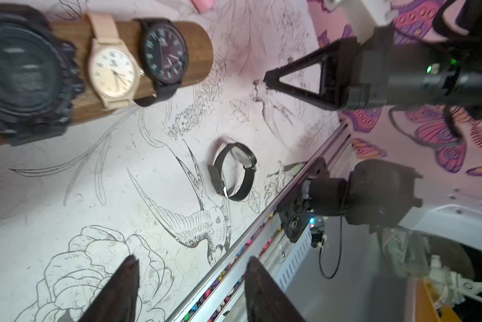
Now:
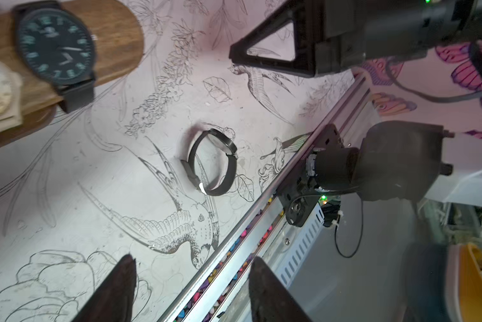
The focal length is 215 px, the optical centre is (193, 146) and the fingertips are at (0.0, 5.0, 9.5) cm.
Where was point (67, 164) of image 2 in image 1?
[121, 152]
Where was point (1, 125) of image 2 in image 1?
[118, 104]
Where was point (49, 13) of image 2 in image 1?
[165, 28]
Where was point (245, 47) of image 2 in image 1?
[278, 76]
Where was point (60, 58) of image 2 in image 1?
[165, 62]
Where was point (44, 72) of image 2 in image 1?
[153, 70]
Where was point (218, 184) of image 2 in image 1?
[234, 193]
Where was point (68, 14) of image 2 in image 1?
[176, 31]
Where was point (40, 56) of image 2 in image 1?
[154, 58]
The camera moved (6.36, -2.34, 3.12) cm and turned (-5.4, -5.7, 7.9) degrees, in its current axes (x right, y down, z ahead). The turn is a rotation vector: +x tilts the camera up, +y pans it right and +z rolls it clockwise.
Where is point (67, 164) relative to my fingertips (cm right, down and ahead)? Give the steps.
Match in image 1: (121, 152)
Lens distortion: small
With the camera's turn undone = (121, 152) rotated by (5.4, 5.7, -7.9) degrees = (144, 140)
Shift in x = 144 - 67 = 77 px
Pixels from centre = 144 - 193 = -49 px
Depth = (focal length · move right - pixels from centre · move ahead) / shift = (215 · 6.36 - (-49) · 3.12) / 77 = (1367.4 - (-152.88)) / 77 = 1520.28 / 77 = 19.7 cm
Right of the camera = (x - centre x) · depth / focal length = (67 - 193) · 19.7 / 215 = -11.5 cm
Down from the camera = (y - centre y) · depth / focal length = (164 - 146) · 19.7 / 215 = 1.6 cm
Offset = (right, down, depth) - fingertips = (-11.5, 1.6, 19.7) - (0.0, 5.0, 9.5) = (-11.5, -3.4, 10.2) cm
Between the fingers? no
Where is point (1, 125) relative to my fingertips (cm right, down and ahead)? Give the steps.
Match in image 1: (118, 104)
Lens distortion: small
With the camera's turn undone = (118, 104) rotated by (5.4, 5.7, -7.9) degrees = (134, 93)
Shift in x = 134 - 1 = 133 px
Pixels from centre = 134 - 193 = -59 px
Depth = (focal length · move right - pixels from centre · move ahead) / shift = (215 · 6.36 - (-59) · 3.12) / 133 = (1367.4 - (-184.08)) / 133 = 1551.48 / 133 = 11.7 cm
Right of the camera = (x - centre x) · depth / focal length = (1 - 193) · 11.7 / 215 = -10.4 cm
Down from the camera = (y - centre y) · depth / focal length = (125 - 146) · 11.7 / 215 = -1.1 cm
Offset = (right, down, depth) - fingertips = (-10.4, -1.1, 11.7) - (0.0, 5.0, 9.5) = (-10.4, -6.1, 2.2) cm
Between the fingers? no
